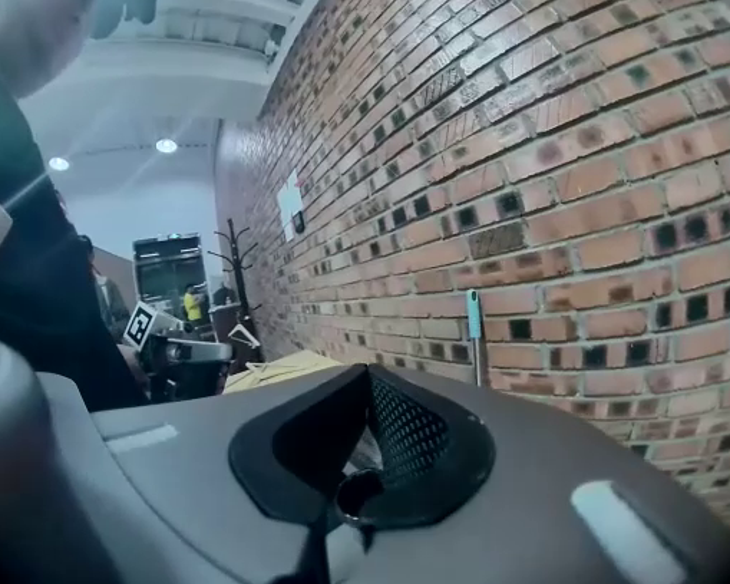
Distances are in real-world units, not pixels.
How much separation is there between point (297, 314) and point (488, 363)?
3.541ft

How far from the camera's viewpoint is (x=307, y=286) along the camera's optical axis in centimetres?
106.8

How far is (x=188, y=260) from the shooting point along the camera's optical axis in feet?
16.27

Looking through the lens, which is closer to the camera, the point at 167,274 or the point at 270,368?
the point at 270,368

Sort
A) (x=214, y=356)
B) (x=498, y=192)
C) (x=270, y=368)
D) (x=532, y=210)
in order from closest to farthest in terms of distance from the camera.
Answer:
(x=214, y=356), (x=532, y=210), (x=498, y=192), (x=270, y=368)

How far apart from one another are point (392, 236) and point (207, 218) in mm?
6624

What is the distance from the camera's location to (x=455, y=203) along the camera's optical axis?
16.21 inches

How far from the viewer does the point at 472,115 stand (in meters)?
0.32

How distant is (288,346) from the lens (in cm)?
159.4

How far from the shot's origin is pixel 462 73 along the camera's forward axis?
11.50 inches

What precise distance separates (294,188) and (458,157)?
838 millimetres

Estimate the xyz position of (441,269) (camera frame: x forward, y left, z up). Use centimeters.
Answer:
(48.5, -17.7, 5.1)

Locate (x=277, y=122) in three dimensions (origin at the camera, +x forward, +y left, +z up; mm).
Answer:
(1006, 535, 1001)

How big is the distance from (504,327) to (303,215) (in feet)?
2.98

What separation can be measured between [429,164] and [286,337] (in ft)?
5.04

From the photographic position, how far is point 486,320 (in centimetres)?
42.5

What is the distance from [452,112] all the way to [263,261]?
170.2 centimetres

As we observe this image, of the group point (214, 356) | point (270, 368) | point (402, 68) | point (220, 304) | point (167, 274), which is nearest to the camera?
point (214, 356)

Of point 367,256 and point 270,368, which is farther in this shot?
point 270,368

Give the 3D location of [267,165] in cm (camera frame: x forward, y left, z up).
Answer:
(122.9, 66.6, 83.7)

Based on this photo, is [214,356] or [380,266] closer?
[214,356]

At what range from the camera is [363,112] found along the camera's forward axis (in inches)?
20.52

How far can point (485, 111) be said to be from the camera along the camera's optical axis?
11.71 inches
